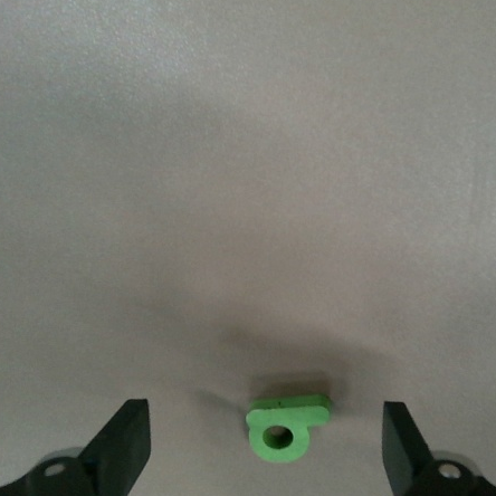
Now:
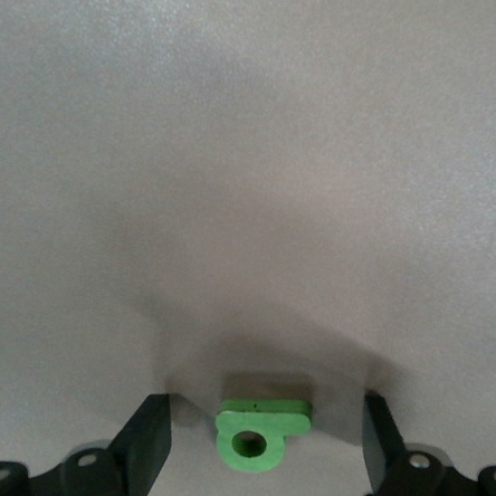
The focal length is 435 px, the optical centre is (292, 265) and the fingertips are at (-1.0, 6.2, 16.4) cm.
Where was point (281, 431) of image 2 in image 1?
[304, 423]
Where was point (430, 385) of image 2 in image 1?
[431, 370]
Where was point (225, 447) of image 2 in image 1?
[257, 442]
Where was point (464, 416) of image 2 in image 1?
[464, 394]
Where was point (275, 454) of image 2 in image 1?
[301, 444]
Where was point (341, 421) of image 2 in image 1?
[356, 409]
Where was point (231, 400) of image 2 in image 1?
[258, 399]
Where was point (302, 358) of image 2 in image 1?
[315, 356]
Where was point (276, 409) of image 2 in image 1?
[298, 404]
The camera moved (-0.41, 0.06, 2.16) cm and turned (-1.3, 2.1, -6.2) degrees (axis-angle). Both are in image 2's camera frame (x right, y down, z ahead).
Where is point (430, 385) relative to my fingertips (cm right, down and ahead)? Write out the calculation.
Same point in image 1: (431, 370)
Lens distortion: small
With the camera's turn undone = (431, 370) rotated by (1.3, -2.1, 6.2) degrees = (402, 372)
Parallax in x = 402 - 430 = -28 px
Pixels from centre = 402 - 292 = 110 px
Depth = (focal length * move right - pixels from centre * move ahead) / parallax = (435 * (-0.41) - 110 * 2.16) / (-28) = (-178.35 - 237.6) / (-28) = -415.95 / (-28) = 14.9 cm
Right of the camera = (x - centre x) * depth / focal length = (430 - 292) * 14.9 / 435 = 4.7 cm
Down from the camera = (y - centre y) * depth / focal length = (385 - 265) * 14.9 / 435 = 4.1 cm
From the fingertips = (right, down, depth) - fingertips = (4.7, 4.1, 14.9) - (-1.0, 6.2, 16.4) = (5.7, -2.1, -1.5) cm
Between the fingers? no
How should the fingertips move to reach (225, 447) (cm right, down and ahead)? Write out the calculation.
Same point in image 1: (257, 442)
Lens distortion: small
With the camera's turn undone = (257, 442) rotated by (1.3, -2.1, 6.2) degrees = (223, 426)
Parallax in y = 426 - 447 = -21 px
Pixels from centre = 426 - 265 = 161 px
Depth = (focal length * move down - pixels from centre * move ahead) / parallax = (435 * 0.06 - 161 * 2.16) / (-21) = (26.1 - 347.76) / (-21) = -321.66 / (-21) = 15.3 cm
Right of the camera = (x - centre x) * depth / focal length = (225 - 292) * 15.3 / 435 = -2.4 cm
Down from the camera = (y - centre y) * depth / focal length = (447 - 265) * 15.3 / 435 = 6.4 cm
From the fingertips = (right, down, depth) - fingertips = (-2.4, 6.4, 15.3) - (-1.0, 6.2, 16.4) = (-1.4, 0.2, -1.1) cm
Between the fingers? yes
